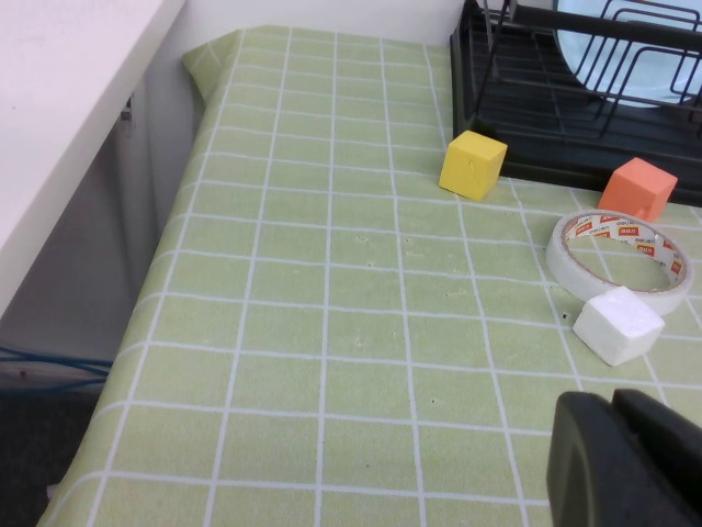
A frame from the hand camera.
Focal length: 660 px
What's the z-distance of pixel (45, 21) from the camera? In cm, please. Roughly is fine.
60

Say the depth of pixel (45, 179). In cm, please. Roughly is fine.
42

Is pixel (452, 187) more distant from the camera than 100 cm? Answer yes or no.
no

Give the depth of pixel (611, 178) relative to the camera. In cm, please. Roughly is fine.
51

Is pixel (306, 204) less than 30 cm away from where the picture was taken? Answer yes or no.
no

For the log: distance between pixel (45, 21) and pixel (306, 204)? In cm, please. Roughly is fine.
32

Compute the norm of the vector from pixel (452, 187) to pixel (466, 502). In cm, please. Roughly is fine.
27

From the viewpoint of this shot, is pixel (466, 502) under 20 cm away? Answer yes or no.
no

